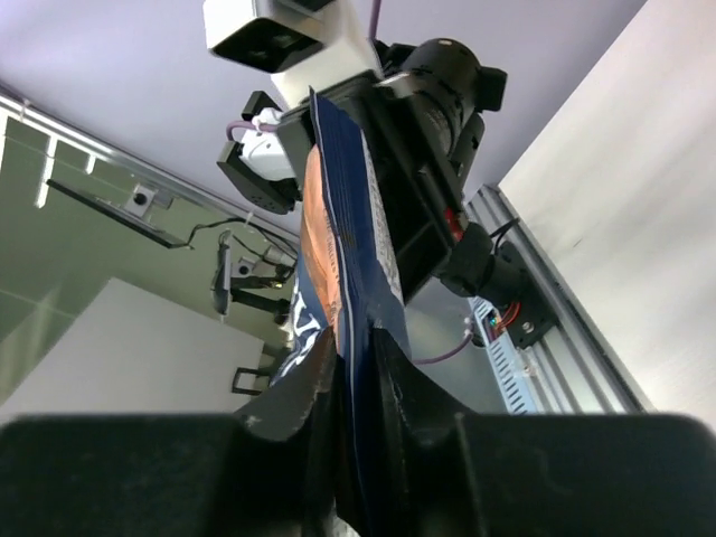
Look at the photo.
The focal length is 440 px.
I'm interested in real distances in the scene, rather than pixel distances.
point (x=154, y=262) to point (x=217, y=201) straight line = 200.2 centimeters
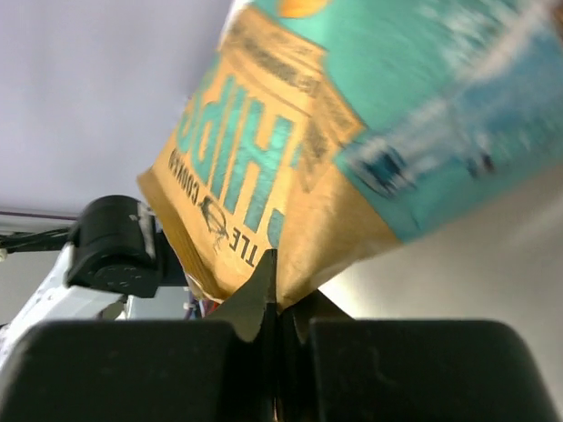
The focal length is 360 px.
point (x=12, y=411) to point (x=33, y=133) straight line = 63.7 centimeters
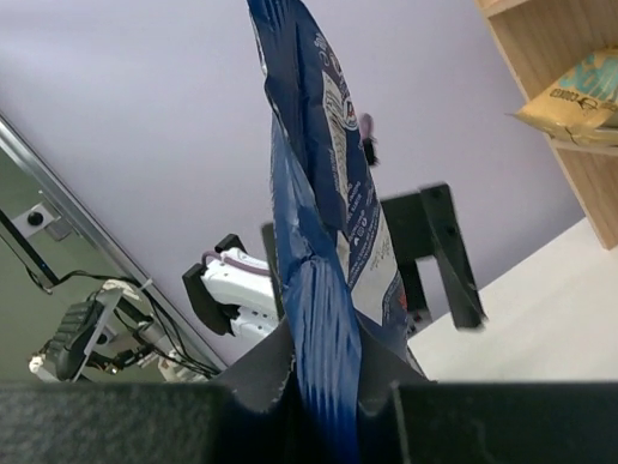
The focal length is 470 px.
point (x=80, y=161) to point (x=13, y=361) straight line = 199.1 centimeters
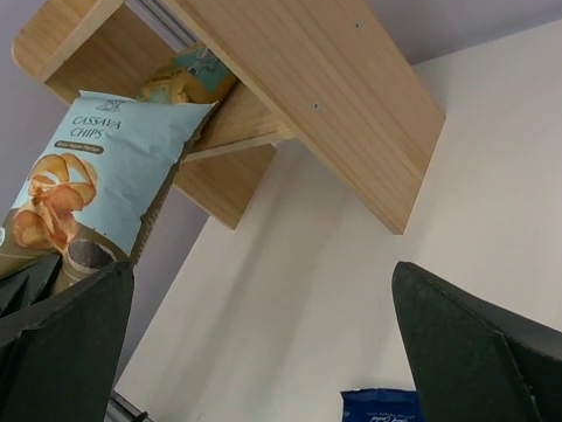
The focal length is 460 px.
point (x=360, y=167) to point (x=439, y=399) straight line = 44.5 centimeters
